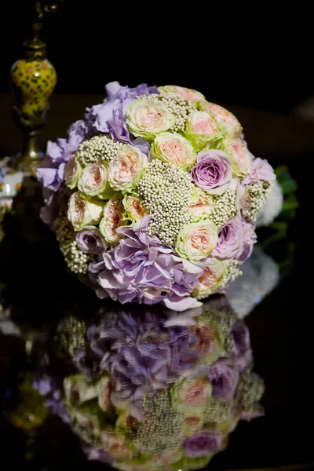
Report the point-to-point distance between the purple hydrangea at (144,270) and the surface at (162,353).
Answer: 0.3 ft
What's the camera depth reading for the white berry cluster at (166,199)?
Answer: 4.2 ft
does the round flower bouquet at (155,195) exceed 3 ft in distance from the camera
Yes or no?
Answer: Yes
How far away does the purple hydrangea at (144,270) sit from the point where this was shot?
Answer: 4.3 ft
